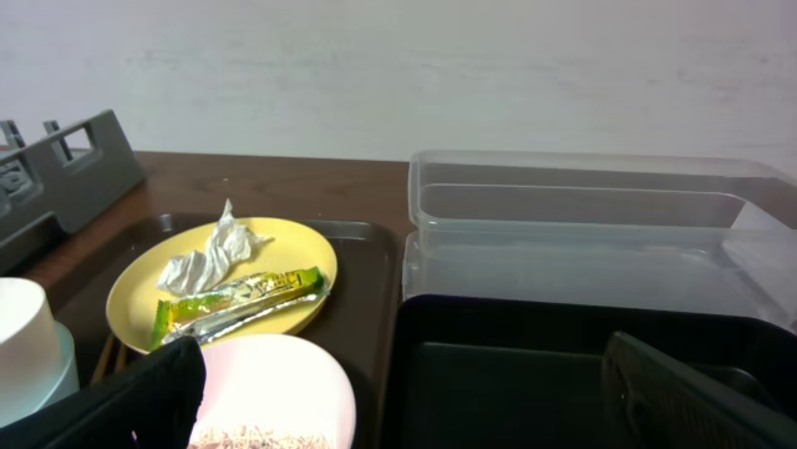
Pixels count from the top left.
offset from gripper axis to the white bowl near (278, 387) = Left: 0.074 metres and down: 0.127 metres.
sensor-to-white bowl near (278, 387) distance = 0.252 metres.
